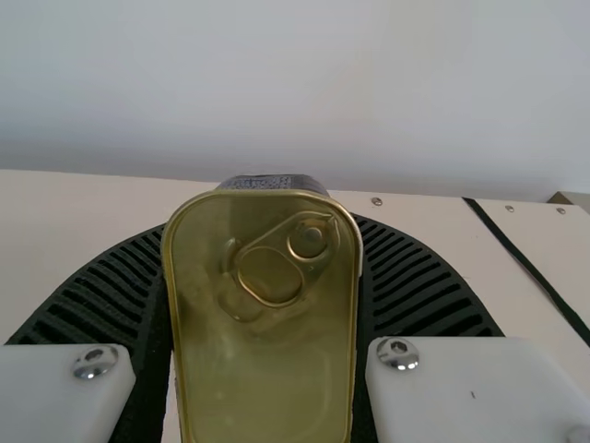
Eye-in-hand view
If I drew a straight line from the surface at (x=168, y=124) to the can at (x=267, y=324), how long would it be (millimetres)? Format: JSON -> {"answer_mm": 308}
i need the depth for the surface at (x=265, y=109)
Use millimetres. Format: JSON -> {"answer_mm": 381}
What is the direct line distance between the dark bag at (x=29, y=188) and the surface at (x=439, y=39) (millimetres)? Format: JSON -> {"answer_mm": null}
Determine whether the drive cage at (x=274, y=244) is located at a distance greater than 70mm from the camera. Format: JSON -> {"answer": null}
